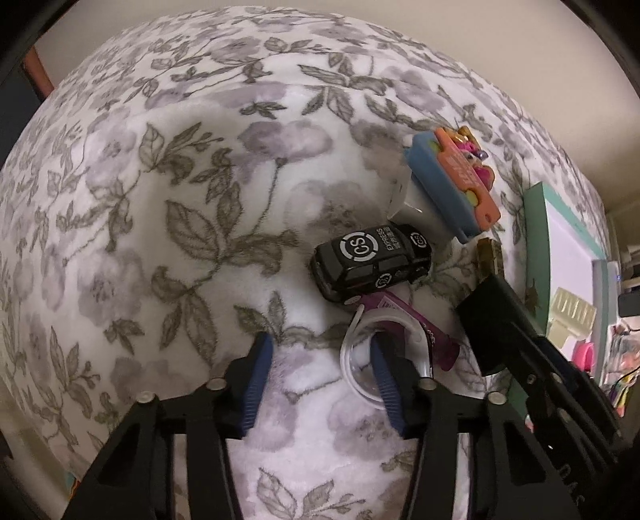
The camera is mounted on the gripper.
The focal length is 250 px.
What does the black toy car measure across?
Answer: 33 millimeters.
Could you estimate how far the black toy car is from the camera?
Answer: 114 millimeters.
